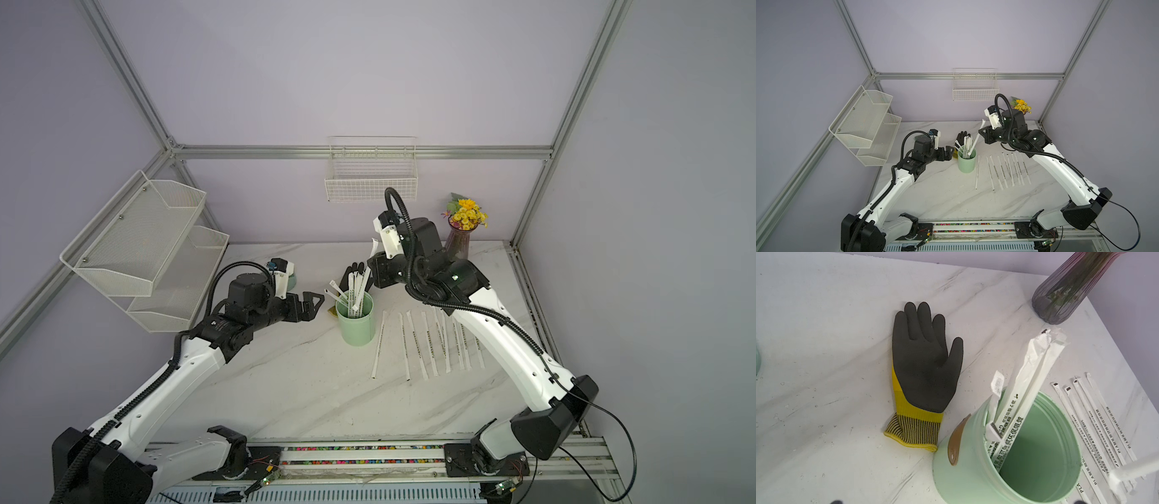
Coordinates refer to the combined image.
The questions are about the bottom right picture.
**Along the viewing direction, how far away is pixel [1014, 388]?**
20.0 centimetres

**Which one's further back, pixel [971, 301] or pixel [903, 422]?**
pixel [971, 301]

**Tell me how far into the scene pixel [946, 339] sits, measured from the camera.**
42.0 centimetres

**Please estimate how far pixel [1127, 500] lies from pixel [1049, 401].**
34.3 centimetres

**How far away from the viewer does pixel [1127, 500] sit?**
41.0 centimetres

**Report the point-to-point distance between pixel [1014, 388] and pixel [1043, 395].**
5.2 centimetres

